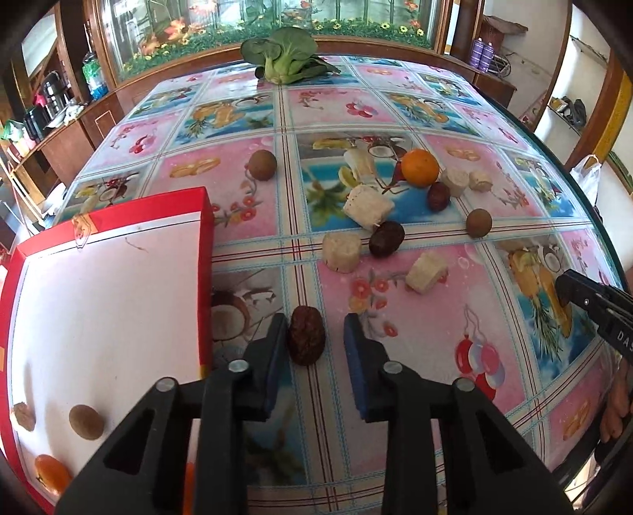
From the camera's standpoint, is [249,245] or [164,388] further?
[249,245]

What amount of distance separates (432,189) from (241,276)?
0.500 feet

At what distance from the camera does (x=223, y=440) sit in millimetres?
46

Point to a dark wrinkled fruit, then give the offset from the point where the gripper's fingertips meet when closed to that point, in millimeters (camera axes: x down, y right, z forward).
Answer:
(306,337), offset (1, -3, -20)

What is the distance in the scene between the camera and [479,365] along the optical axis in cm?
11.1

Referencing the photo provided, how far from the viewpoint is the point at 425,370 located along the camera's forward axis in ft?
0.370

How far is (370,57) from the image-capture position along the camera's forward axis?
1.340ft

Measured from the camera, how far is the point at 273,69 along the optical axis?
285 millimetres

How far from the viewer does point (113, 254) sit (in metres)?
0.140

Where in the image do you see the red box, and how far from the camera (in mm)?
(206, 222), 138 mm

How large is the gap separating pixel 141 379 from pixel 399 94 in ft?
1.500

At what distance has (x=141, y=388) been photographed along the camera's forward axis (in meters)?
0.096

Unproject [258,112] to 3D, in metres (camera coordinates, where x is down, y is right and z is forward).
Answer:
(-0.184, -0.069, 0.255)

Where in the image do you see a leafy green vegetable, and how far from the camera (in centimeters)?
(285,56), 27.1 centimeters

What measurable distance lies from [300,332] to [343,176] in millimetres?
132

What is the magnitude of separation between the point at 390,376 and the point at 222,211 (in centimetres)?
15.5

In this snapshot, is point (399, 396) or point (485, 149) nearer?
point (399, 396)

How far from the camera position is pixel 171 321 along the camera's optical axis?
0.395 ft

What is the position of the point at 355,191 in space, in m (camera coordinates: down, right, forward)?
(-0.044, 0.026, 0.148)

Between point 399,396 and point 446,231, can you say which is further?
point 446,231
